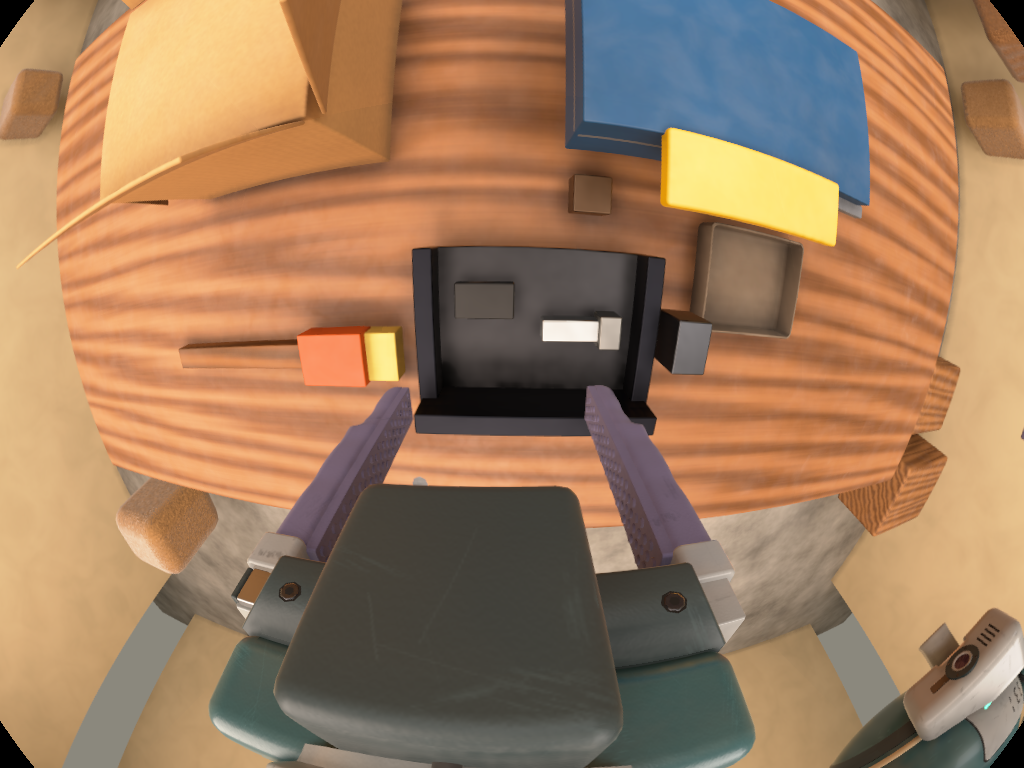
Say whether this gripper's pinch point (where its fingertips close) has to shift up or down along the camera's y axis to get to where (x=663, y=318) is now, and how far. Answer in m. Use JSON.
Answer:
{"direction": "up", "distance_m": 0.070}

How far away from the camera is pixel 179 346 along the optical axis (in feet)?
1.303

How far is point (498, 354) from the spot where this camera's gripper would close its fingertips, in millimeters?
198

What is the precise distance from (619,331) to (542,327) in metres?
0.071

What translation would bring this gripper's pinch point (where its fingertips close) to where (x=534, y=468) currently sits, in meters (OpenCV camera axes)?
(0.036, 0.101, 0.302)

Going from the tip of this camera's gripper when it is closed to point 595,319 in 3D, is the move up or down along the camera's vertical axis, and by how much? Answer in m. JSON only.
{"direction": "up", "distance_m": 0.069}

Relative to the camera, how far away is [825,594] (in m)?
2.131

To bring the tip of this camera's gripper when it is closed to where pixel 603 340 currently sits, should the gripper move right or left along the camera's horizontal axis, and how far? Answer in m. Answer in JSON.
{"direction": "right", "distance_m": 0.090}

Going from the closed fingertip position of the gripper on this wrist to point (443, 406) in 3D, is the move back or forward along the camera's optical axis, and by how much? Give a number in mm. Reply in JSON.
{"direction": "forward", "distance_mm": 164}

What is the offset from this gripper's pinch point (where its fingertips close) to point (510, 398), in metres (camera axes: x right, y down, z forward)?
(0.005, 0.005, 0.183)

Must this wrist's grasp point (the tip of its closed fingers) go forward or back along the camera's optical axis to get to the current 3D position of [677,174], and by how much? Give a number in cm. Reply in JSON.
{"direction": "forward", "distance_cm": 4.1}

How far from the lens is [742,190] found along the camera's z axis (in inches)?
8.28

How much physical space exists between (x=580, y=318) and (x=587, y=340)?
22 mm

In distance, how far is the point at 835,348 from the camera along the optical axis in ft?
1.327

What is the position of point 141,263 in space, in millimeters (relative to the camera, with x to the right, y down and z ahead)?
(-573, -186, 342)

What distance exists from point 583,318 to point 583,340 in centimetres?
2.1

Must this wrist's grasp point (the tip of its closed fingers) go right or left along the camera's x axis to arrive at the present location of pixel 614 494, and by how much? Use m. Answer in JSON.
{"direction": "right", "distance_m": 0.041}

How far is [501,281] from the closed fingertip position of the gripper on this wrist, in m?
0.193

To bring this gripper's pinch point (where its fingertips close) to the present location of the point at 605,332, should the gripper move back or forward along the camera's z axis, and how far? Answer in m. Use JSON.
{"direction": "forward", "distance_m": 0.157}

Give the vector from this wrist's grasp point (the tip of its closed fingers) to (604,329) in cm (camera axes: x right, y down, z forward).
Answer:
(9.0, -5.8, 15.6)
